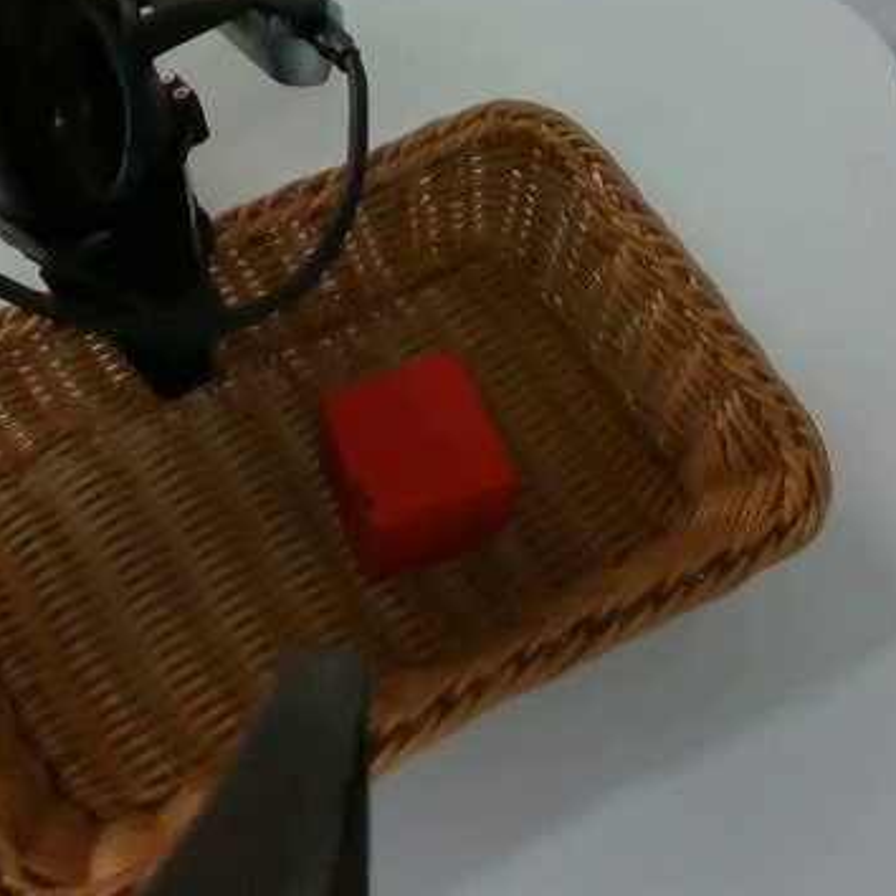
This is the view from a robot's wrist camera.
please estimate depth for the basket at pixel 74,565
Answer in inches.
I'd estimate 20.1 inches.
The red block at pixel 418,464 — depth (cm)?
I'd say 47.9 centimeters.
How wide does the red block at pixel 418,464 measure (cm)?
5.4 centimeters wide.
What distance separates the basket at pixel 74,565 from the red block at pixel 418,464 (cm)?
Roughly 12.3 centimeters in a straight line.
